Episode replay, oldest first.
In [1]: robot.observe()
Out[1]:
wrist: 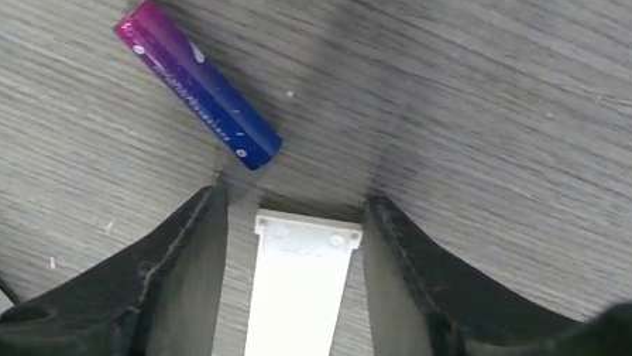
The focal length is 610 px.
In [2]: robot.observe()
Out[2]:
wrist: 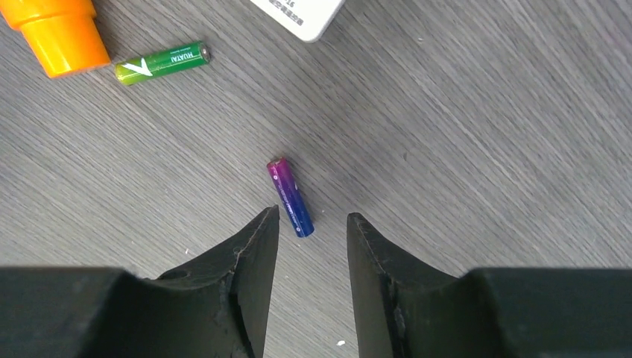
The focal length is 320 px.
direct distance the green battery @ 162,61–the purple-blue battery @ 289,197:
9 centimeters
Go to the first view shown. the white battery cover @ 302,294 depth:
17 centimeters
